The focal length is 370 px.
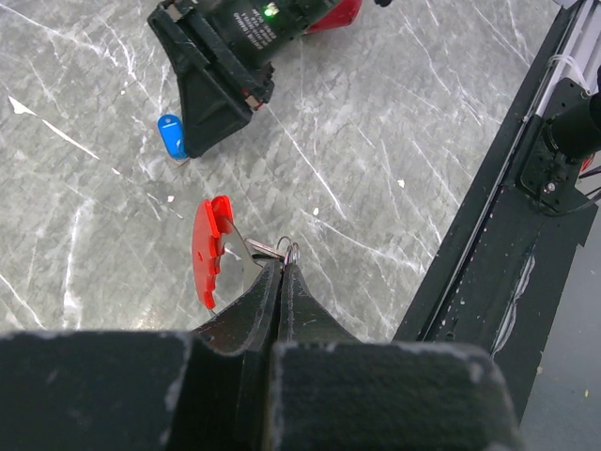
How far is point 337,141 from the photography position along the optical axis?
1.331 feet

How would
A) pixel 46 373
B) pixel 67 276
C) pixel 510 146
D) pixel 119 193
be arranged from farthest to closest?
1. pixel 510 146
2. pixel 119 193
3. pixel 67 276
4. pixel 46 373

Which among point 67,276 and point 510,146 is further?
point 510,146

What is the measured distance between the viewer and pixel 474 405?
3.0 cm

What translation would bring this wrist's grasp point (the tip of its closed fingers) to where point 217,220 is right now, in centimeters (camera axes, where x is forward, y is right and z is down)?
(4.4, -3.7, -2.2)

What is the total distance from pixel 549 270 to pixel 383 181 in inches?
8.67

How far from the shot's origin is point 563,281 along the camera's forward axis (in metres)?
0.420

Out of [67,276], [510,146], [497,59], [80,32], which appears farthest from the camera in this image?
[497,59]

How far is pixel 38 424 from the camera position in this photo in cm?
2.9

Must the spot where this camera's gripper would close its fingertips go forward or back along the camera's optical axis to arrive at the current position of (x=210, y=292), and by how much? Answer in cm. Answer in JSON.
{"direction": "forward", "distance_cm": 9.1}

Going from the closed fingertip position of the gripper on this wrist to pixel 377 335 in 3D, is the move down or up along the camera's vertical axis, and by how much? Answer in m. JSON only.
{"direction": "down", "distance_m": 0.088}

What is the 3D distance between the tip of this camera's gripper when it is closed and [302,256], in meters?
0.215

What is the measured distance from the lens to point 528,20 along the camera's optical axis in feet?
1.743

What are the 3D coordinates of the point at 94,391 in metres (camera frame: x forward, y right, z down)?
(0.031, -0.017, 0.014)

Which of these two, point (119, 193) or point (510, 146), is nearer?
point (119, 193)

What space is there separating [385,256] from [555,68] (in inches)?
15.77

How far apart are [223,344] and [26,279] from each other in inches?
12.48

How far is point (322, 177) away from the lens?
39.0 centimetres

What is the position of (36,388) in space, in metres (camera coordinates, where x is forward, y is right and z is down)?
(0.031, -0.022, 0.014)

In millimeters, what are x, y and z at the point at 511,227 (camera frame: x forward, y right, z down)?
(426, 248, 0)

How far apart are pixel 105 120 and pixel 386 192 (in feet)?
0.967

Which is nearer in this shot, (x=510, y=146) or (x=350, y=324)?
(x=350, y=324)

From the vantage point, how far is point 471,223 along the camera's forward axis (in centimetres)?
42.2

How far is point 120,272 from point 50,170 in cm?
11.5

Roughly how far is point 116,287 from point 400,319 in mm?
269

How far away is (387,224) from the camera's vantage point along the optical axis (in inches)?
15.48

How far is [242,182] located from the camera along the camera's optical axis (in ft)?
1.210
